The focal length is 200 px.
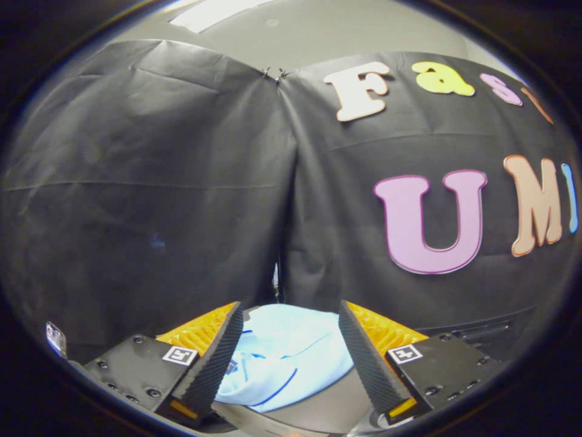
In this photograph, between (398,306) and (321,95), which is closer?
(398,306)

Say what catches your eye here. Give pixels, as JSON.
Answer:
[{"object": "light blue garment", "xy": [285, 355]}, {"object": "light panel", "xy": [218, 12]}]

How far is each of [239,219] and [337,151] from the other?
38.6cm

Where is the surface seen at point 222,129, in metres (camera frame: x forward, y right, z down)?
(0.476, -0.189, -0.283)

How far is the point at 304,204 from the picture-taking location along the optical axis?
2.087 feet

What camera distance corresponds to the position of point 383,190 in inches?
19.70

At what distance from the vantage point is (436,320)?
37.7 centimetres

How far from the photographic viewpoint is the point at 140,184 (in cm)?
30.5

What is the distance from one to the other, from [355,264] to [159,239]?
524 mm

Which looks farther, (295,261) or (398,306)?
(295,261)

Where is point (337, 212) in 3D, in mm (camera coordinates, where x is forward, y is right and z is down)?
(589, 140, -23)

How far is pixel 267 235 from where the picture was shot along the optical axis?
551 mm

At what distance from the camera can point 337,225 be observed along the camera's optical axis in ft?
1.935

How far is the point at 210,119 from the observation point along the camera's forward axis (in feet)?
1.459

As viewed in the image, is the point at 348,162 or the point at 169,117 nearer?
the point at 169,117

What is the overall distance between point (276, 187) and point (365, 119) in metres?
0.380

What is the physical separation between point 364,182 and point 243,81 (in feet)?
2.055

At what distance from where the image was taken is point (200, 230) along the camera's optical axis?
41.0 centimetres
